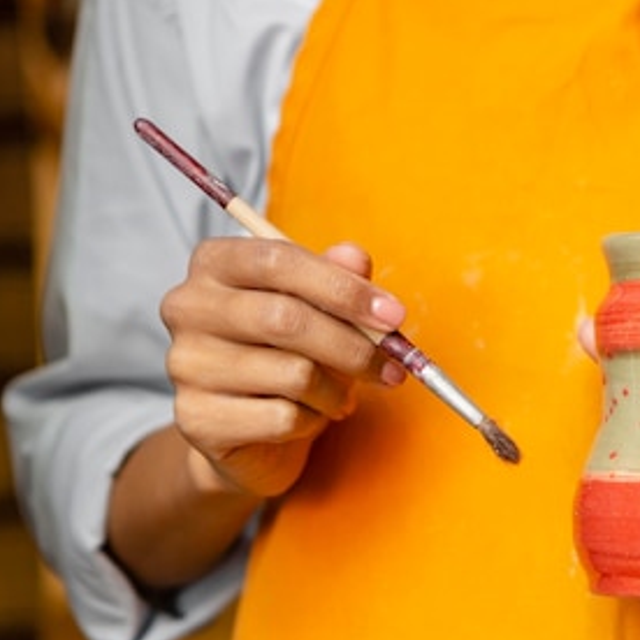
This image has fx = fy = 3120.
the paintbrush near (379, 337) distance from lens:
3.9 feet
pixel (594, 100) distance from viewpoint:
4.3 feet
Euclidean distance pixel (594, 100) to the paintbrush near (379, 337):
0.6 feet
pixel (137, 478) camera distance:
4.5 feet
